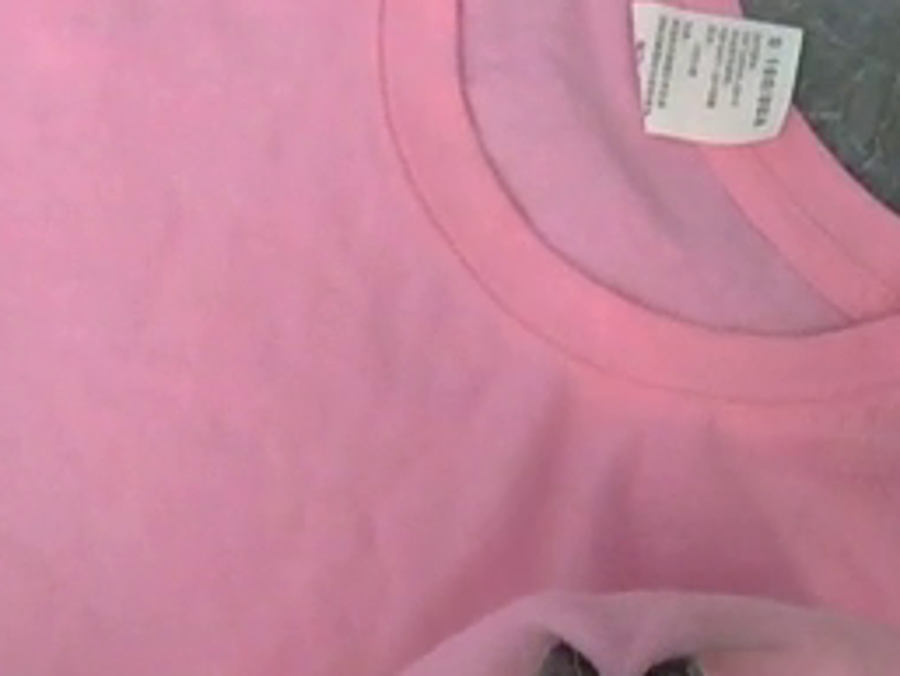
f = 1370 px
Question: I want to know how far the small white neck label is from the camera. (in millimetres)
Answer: 319 mm

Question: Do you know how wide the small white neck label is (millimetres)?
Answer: 37 mm

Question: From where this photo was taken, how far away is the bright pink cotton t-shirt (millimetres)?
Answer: 326 mm

